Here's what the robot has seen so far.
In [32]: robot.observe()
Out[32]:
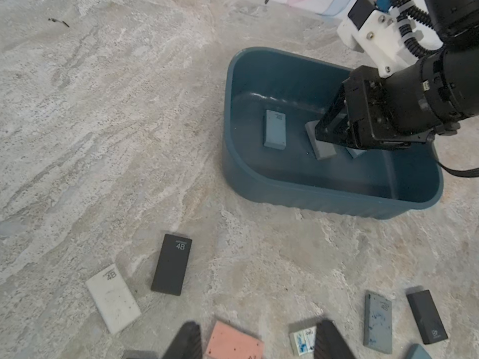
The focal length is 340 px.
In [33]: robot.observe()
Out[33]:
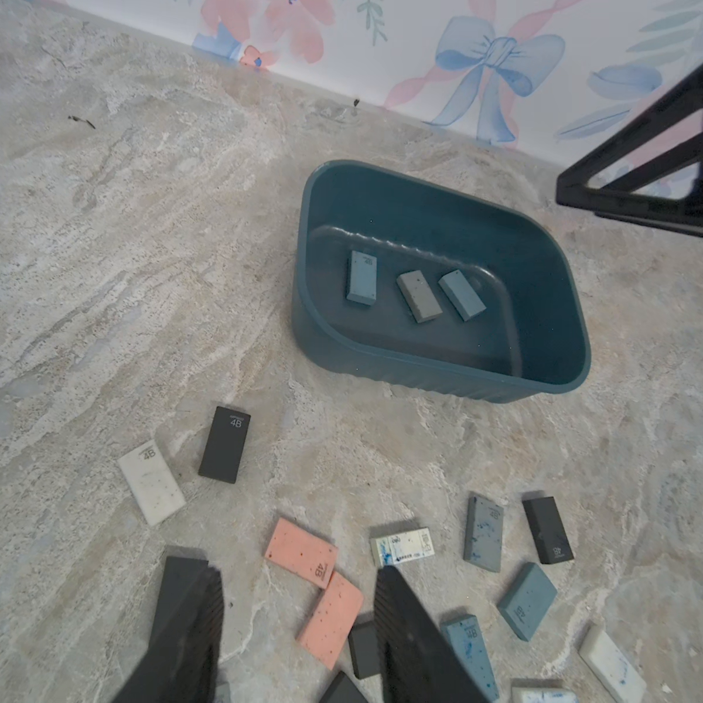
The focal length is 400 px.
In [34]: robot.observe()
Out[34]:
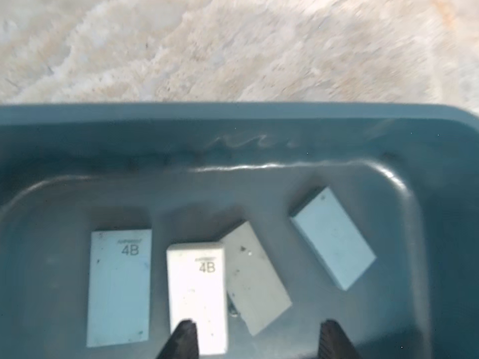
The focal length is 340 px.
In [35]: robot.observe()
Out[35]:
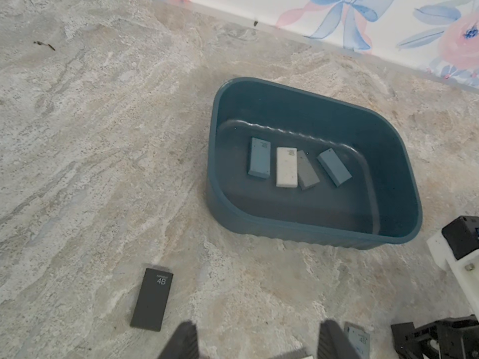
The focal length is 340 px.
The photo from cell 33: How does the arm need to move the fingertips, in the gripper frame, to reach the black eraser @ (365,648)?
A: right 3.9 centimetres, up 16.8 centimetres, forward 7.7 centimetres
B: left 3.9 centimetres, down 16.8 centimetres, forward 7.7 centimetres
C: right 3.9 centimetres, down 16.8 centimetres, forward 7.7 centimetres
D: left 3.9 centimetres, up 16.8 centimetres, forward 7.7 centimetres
C
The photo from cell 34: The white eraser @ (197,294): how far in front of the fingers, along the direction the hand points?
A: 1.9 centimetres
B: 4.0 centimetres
B
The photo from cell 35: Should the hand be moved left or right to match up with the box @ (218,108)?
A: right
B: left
B
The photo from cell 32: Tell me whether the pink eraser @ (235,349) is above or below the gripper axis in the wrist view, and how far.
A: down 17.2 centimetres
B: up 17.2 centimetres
A
